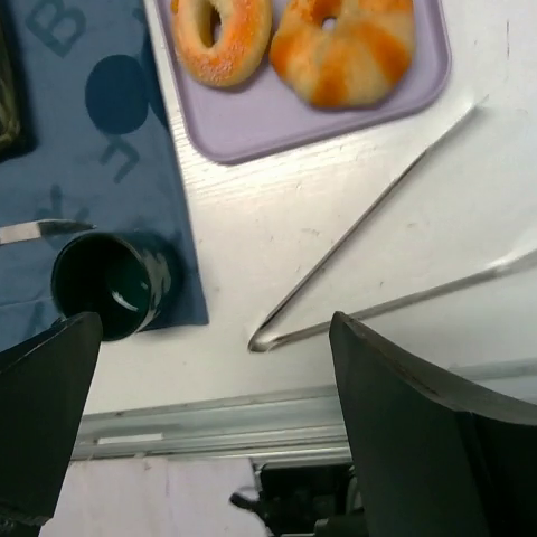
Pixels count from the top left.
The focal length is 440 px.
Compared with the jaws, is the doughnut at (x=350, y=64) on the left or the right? right
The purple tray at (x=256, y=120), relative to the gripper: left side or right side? right
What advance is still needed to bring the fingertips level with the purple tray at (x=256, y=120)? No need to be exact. 27cm
